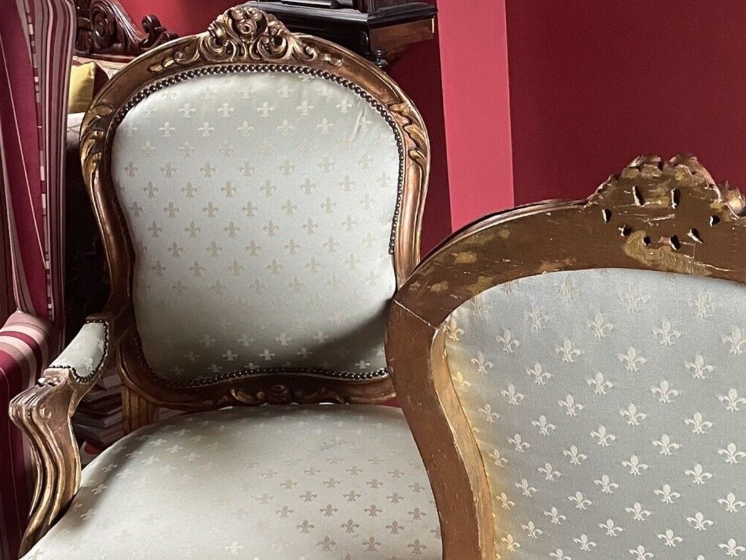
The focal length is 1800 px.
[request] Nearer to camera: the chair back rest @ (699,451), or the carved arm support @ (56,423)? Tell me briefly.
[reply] Closer: the chair back rest
